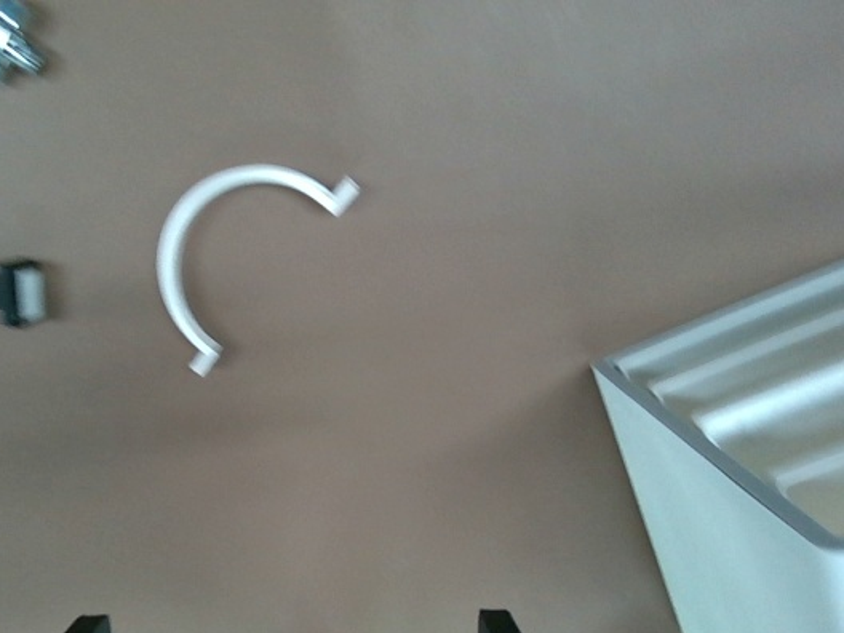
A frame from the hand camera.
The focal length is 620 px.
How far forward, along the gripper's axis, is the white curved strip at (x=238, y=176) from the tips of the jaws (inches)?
I'd say 12.6 in.
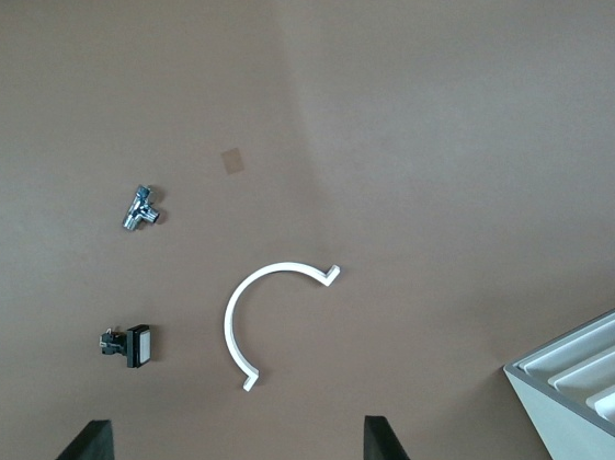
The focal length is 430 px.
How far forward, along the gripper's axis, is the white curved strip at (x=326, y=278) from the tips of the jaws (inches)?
I'd say 14.6 in.
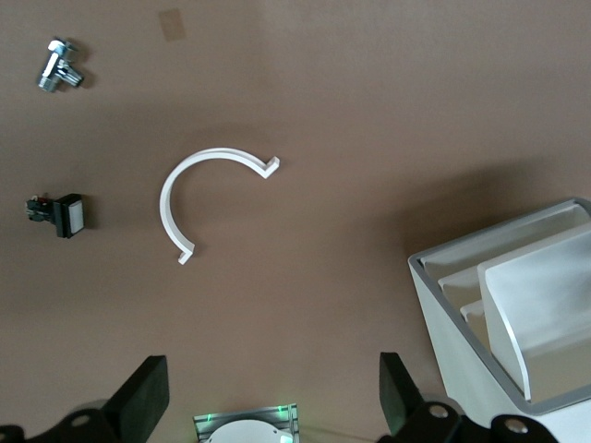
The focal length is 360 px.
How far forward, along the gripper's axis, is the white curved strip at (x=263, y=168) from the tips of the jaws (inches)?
I'd say 11.9 in.
